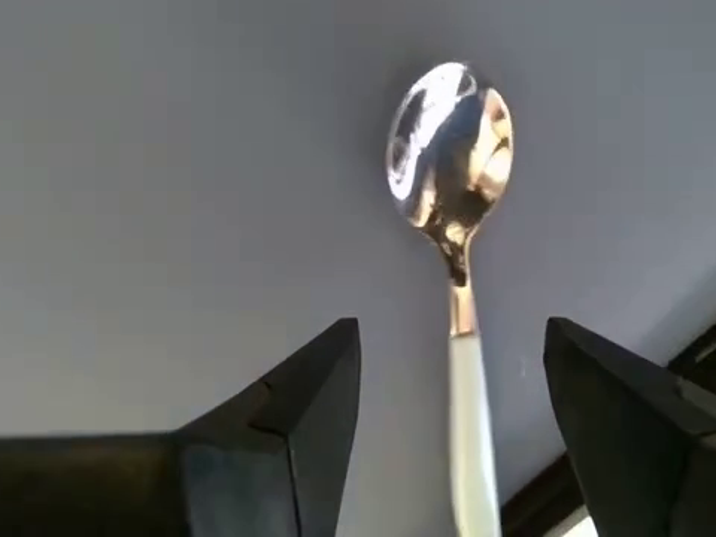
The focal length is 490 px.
[request] What distance along the pointing axis separates the jaws from the handle at pixel 470,425?
[1] 8.0 cm
[2] 2.0 cm
[3] 3.1 cm
[4] 5.0 cm
[reply] 3
[request] What direction, left or right, puts the gripper in line with the handle at pixel 470,425?
[1] left
[2] right
[reply] 2
[request] Approach-axis distance from fingertips to the silver spoon at pixel 451,134, please.
[1] 0.3 cm
[2] 2.6 cm
[3] 1.3 cm
[4] 0.6 cm
[reply] 2
[request] lateral/vertical alignment correction for the silver spoon at pixel 451,134
[1] 0.1 cm right; 4.5 cm down
[2] 0.1 cm right; 4.5 cm up
[reply] 2
[request] Tell me whether the handle at pixel 470,425 is above or below the gripper axis in the wrist view, and how far.
[1] 4.5 cm down
[2] 4.5 cm up
[reply] 1
